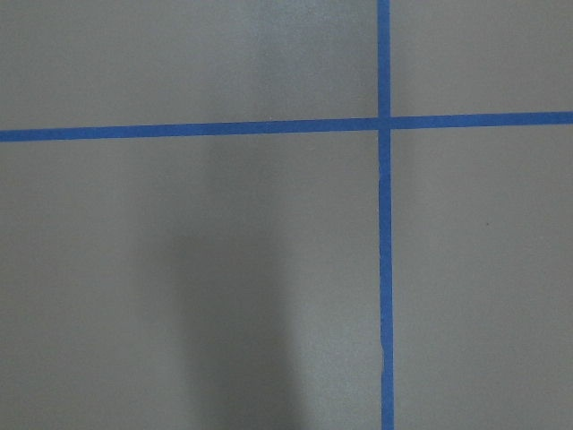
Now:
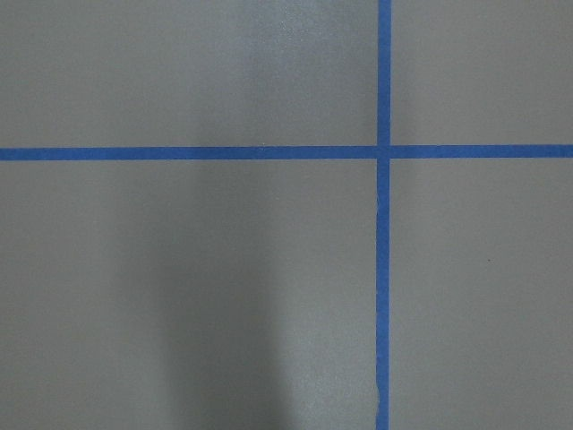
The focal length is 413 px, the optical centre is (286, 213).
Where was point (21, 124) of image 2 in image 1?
[45, 106]
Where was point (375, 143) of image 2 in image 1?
[376, 115]
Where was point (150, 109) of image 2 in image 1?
[164, 89]
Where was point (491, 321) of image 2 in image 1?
[490, 282]
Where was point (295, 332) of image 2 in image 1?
[304, 296]
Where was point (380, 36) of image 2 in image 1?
[378, 14]
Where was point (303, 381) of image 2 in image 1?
[313, 342]
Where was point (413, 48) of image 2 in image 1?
[410, 25]
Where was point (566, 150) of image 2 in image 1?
[559, 118]
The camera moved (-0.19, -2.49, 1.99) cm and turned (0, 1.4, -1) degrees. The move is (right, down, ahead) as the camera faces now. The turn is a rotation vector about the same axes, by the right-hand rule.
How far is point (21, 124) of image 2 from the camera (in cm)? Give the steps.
Match in image 1: (45, 106)
Lens distortion: small
Corrected for the turn = (45, 106) rotated by (0, -1.4, 1) degrees = (33, 100)
Disparity in y = 100 - 124 = -24 px
Pixels from centre = 100 - 213 = -113 px
Depth = (focal length * move down - pixels from centre * move ahead) / disparity = (413 * (-2.49) - (-113) * 1.99) / (-24) = (-1028.37 - (-224.87)) / (-24) = -803.5 / (-24) = 33.5 cm
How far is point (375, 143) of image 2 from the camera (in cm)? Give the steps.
Match in image 1: (376, 115)
Lens distortion: small
Corrected for the turn = (376, 115) rotated by (0, -1.4, 1) degrees = (367, 117)
Disparity in y = 117 - 143 = -26 px
Pixels from centre = 117 - 213 = -96 px
Depth = (focal length * move down - pixels from centre * move ahead) / disparity = (413 * (-2.49) - (-96) * 1.99) / (-26) = (-1028.37 - (-191.04)) / (-26) = -837.33 / (-26) = 32.2 cm
